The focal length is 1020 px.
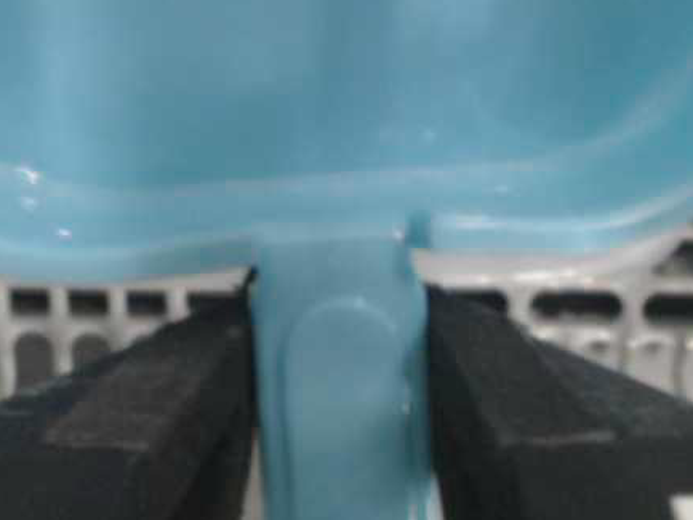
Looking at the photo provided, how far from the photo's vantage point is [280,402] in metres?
0.134

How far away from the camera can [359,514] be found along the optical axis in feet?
0.434

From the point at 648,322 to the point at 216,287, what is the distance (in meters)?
0.117

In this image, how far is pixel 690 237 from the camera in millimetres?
265

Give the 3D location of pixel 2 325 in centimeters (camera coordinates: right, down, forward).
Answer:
(-9.0, 1.7, 26.7)

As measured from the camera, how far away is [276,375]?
134 millimetres

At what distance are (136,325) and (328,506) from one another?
145 millimetres

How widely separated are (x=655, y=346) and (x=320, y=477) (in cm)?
16.8

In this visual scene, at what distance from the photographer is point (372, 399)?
0.134 meters

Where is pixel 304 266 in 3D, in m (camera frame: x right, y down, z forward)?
(-0.006, 0.001, 0.138)

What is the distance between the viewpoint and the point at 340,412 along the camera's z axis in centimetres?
13.4

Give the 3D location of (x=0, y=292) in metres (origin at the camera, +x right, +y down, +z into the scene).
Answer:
(-0.090, 0.008, 0.266)

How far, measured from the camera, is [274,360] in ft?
0.441

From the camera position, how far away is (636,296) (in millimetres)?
270

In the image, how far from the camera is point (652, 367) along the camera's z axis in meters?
0.277
